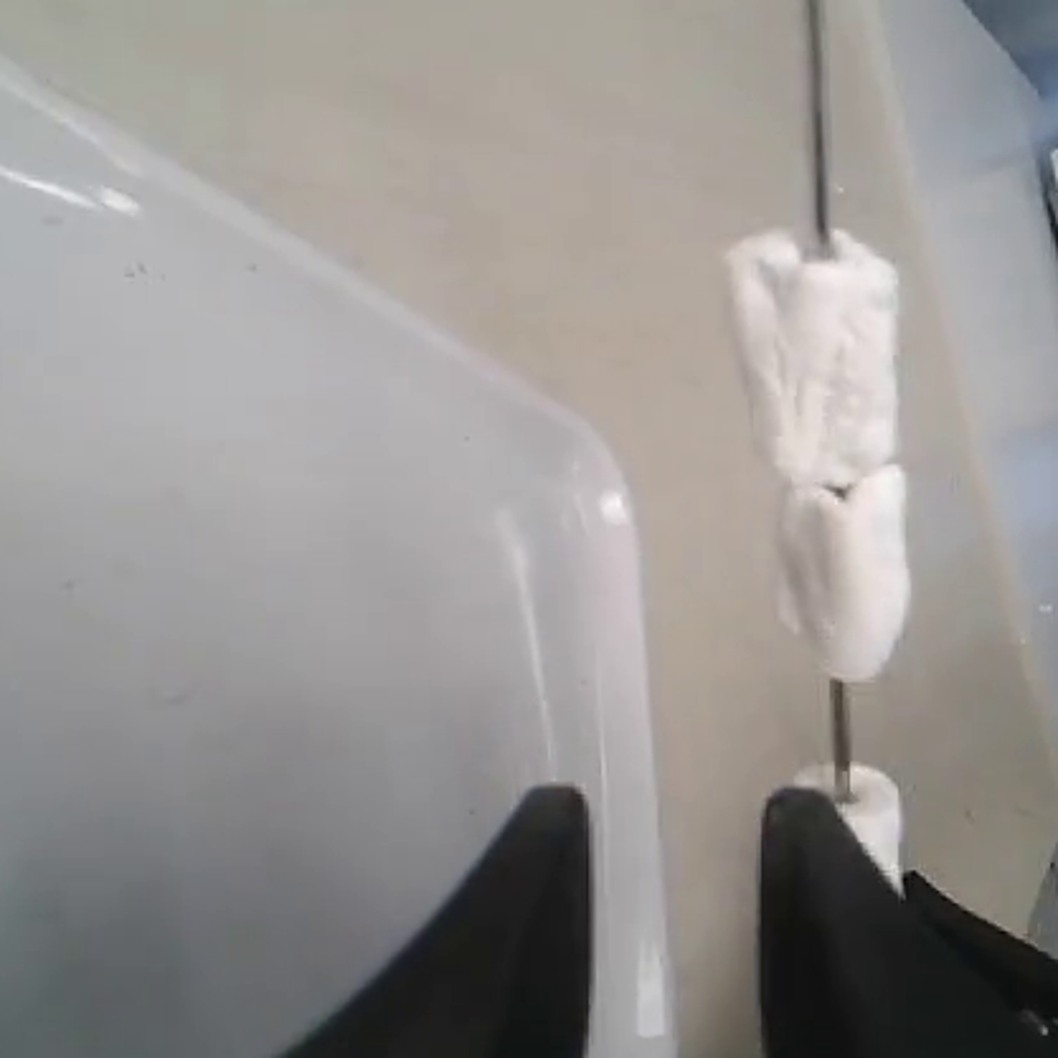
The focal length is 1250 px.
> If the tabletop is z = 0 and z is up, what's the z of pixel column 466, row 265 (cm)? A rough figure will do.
0 cm
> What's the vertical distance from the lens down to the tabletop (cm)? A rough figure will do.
18 cm
